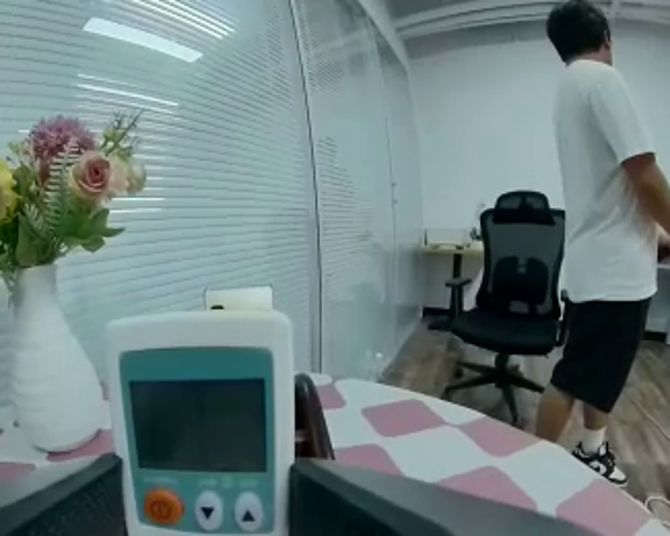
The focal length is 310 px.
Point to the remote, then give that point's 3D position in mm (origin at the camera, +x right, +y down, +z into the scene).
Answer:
[205, 466], at (-37, 64, 81)

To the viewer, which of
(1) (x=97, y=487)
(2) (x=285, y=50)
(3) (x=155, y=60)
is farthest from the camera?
(2) (x=285, y=50)

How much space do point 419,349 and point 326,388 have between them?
2.237 m

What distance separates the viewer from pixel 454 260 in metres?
2.879

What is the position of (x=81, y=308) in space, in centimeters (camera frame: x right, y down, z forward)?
(-40.4, 6.0, 38.8)

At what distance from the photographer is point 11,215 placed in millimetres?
164

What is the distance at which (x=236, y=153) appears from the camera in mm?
750

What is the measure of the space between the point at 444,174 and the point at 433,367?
1702mm

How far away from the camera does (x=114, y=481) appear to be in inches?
2.70

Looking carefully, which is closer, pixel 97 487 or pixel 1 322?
pixel 97 487

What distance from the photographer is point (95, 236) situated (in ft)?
0.749

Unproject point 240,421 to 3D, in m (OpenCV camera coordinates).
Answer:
(-0.027, 0.048, 0.086)

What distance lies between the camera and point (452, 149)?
287.6 centimetres

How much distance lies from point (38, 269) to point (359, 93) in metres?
1.705

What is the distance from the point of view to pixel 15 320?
18.9cm

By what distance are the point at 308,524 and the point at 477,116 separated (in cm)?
326.6

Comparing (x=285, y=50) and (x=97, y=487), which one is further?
(x=285, y=50)

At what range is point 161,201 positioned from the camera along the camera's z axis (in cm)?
54.4
